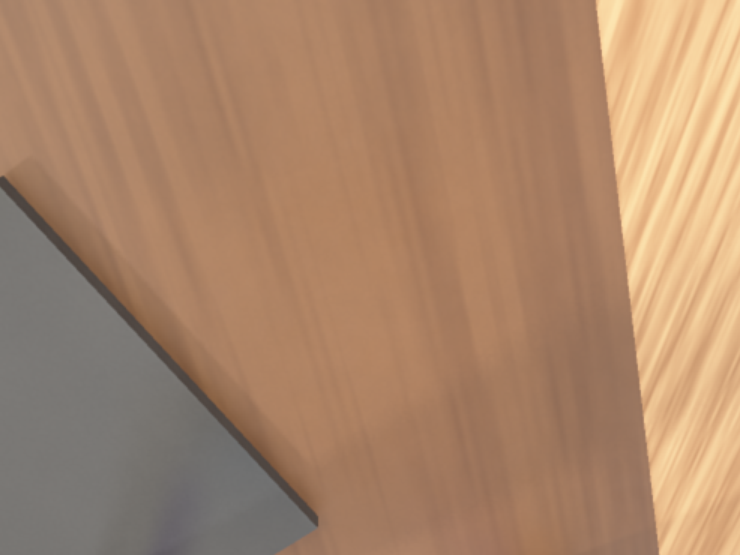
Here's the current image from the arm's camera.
Distance (the spot at [144, 81], the tile at [42, 449]) (centimetres): 6
range to the tile at [42, 449] (centimetres): 11
closer to viewer the spot at [357, 513] vs the spot at [144, 81]: spot at [144, 81]
the spot at [315, 483] observed depth (centimetres): 12
depth of the spot at [427, 261] (centimetres): 11
the spot at [587, 375] range from camera (centimetres): 11
3D distance between the spot at [315, 483] and the spot at [168, 341] (centimetres): 4
